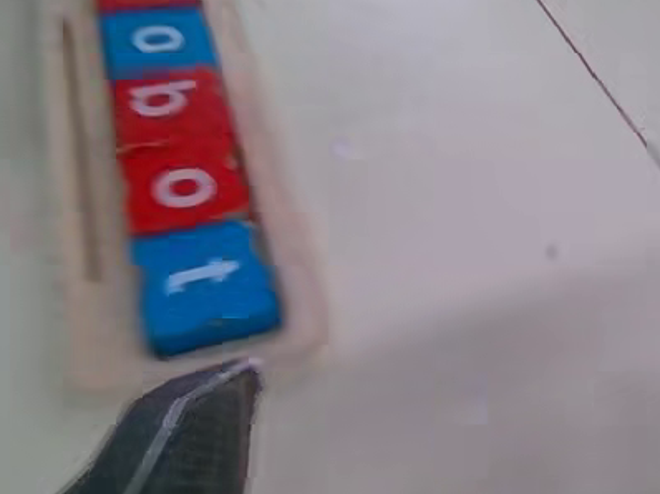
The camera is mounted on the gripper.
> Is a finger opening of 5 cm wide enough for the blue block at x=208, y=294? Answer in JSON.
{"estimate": true}
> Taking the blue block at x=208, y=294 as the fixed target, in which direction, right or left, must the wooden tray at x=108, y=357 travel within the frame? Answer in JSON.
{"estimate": "right"}
